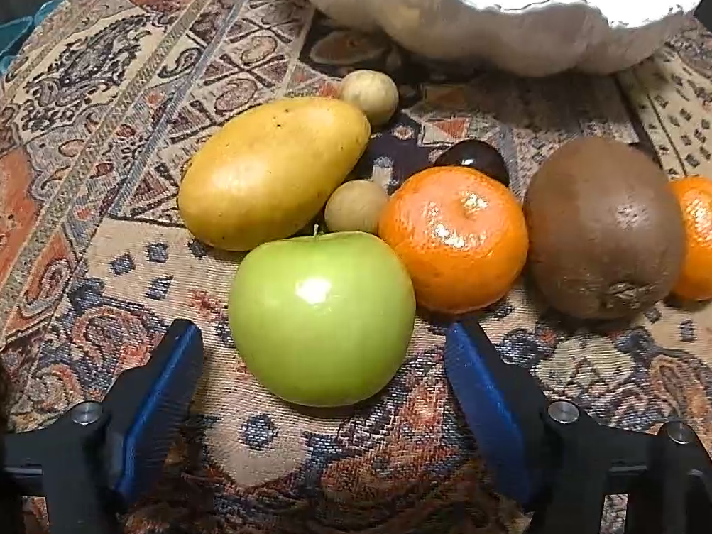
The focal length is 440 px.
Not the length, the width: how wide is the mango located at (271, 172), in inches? 1.8 inches.
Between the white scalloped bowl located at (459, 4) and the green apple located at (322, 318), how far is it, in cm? 12.4 centimeters.
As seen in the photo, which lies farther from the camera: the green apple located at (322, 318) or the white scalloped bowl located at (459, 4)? The white scalloped bowl.
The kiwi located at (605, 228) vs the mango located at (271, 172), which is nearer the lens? The kiwi.
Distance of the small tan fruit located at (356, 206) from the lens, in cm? 14.2 centimeters.
